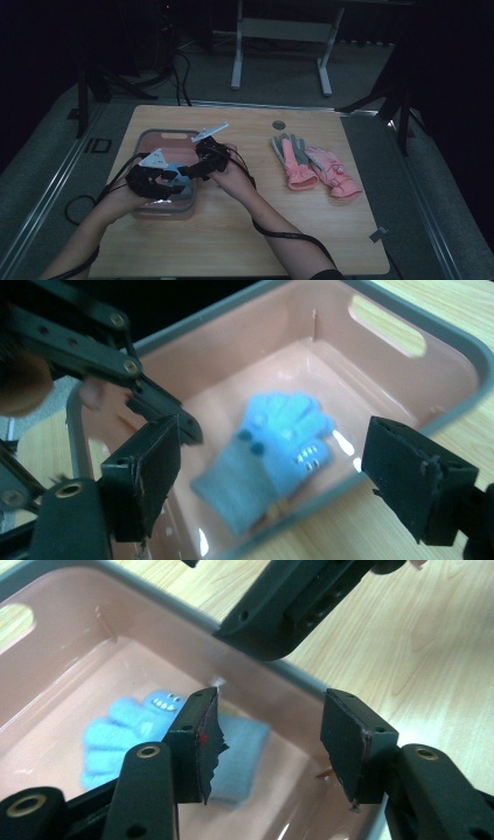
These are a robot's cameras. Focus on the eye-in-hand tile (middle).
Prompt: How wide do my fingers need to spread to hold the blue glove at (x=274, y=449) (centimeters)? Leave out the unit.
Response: 7.9

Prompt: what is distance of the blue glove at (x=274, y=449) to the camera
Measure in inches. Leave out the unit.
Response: 8.8

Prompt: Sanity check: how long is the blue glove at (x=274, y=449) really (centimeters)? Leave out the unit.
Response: 13.2

